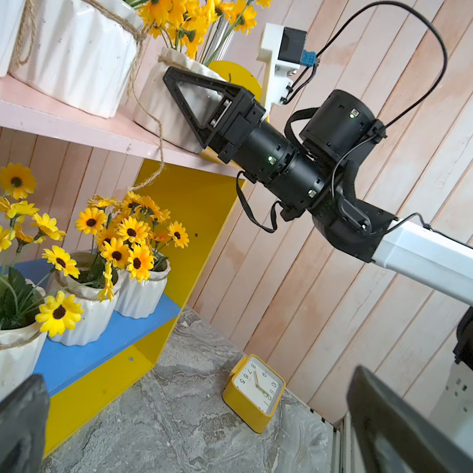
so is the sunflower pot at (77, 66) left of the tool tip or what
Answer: yes
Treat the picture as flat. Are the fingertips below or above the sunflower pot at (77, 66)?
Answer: below
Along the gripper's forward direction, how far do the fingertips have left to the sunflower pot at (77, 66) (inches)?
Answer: about 7 in
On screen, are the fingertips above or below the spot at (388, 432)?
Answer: above
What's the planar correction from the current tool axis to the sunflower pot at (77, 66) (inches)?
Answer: left 3 in, then up 3 in
